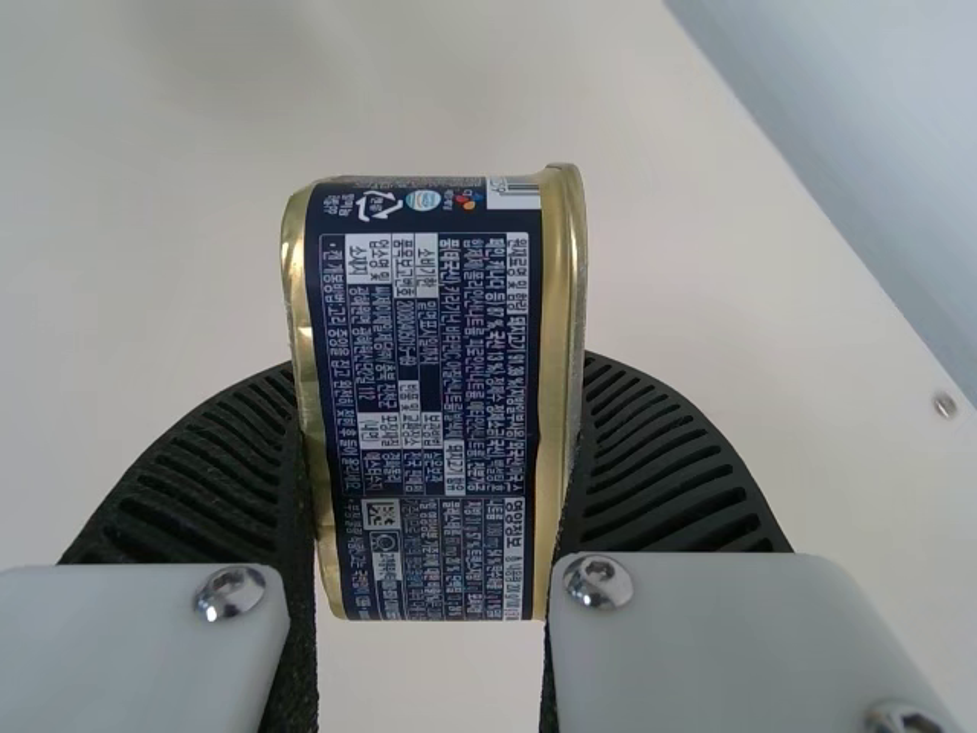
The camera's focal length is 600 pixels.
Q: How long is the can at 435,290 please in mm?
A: 77
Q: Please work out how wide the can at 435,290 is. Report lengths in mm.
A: 45
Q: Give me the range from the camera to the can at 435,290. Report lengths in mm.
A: 89
